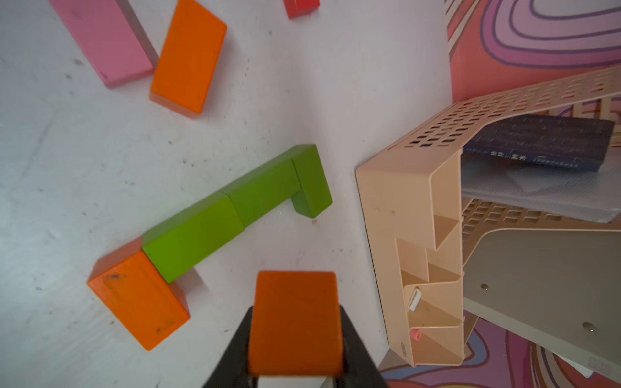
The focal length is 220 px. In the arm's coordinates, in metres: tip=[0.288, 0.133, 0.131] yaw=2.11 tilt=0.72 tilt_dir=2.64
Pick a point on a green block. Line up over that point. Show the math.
Green block: at (195, 232)
Spot straight below the gripper: (219, 240)
Error right in the image ≈ -0.024 m
Error up in the image ≈ 0.018 m
Image right, in the arm's axes = (cos(yaw), sin(yaw)) = (cos(2.11), sin(2.11)) = (-0.513, 0.858)
Image up, in the arm's axes = (-sin(yaw), cos(yaw)) = (-0.858, -0.513)
Move = error right * image right + error up * image up = -0.024 * (-0.513, 0.858) + 0.018 * (-0.858, -0.513) = (-0.003, -0.030) m
New position = tip + move = (0.288, 0.133) + (-0.003, -0.030) = (0.285, 0.103) m
Length of the move = sqrt((-0.003)^2 + (-0.030)^2) = 0.030 m
Lined up before moving (within 0.02 m)? 0.030 >= 0.02, so no
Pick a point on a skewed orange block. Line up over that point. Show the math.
Skewed orange block: at (195, 38)
Spot straight below the gripper: (219, 240)
Error right in the image ≈ -0.019 m
Error up in the image ≈ 0.135 m
Image right, in the arm's axes = (cos(yaw), sin(yaw)) = (cos(2.11), sin(2.11)) = (-0.513, 0.858)
Image up, in the arm's axes = (-sin(yaw), cos(yaw)) = (-0.858, -0.513)
Move = error right * image right + error up * image up = -0.019 * (-0.513, 0.858) + 0.135 * (-0.858, -0.513) = (-0.106, -0.086) m
New position = tip + move = (0.288, 0.133) + (-0.106, -0.086) = (0.182, 0.047) m
Length of the move = sqrt((-0.106)^2 + (-0.086)^2) = 0.136 m
Lined up before moving (within 0.02 m)? 0.136 >= 0.02, so no
